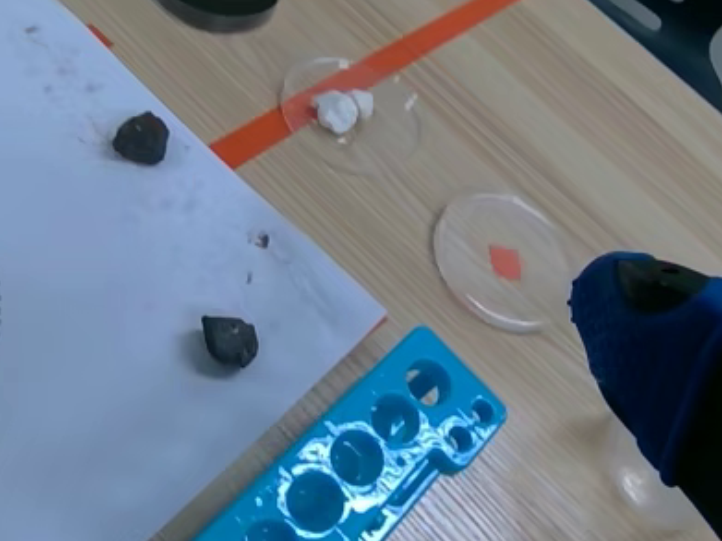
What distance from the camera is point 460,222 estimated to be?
0.429 m

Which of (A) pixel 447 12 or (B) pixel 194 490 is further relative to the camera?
(A) pixel 447 12

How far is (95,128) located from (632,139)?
37.9 centimetres

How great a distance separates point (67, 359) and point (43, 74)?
0.534ft

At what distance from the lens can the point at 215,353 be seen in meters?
0.324

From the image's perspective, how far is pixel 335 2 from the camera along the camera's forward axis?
493 mm

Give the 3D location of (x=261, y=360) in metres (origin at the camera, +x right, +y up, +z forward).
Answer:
(-0.047, -0.042, 0.340)

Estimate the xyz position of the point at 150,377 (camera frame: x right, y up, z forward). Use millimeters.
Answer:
(-93, -47, 318)

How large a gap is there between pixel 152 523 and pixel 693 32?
1227mm

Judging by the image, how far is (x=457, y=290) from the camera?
0.402m

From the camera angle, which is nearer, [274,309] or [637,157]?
[274,309]

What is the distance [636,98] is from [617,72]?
0.027 metres

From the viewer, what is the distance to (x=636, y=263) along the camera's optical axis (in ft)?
0.335

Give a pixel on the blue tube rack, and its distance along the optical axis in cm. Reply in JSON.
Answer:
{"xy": [309, 530], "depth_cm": 23.8}

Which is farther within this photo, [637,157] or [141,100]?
[637,157]

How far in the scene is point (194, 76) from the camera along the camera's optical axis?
0.415 meters

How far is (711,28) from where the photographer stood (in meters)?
1.193

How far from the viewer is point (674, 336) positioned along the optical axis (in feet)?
0.302
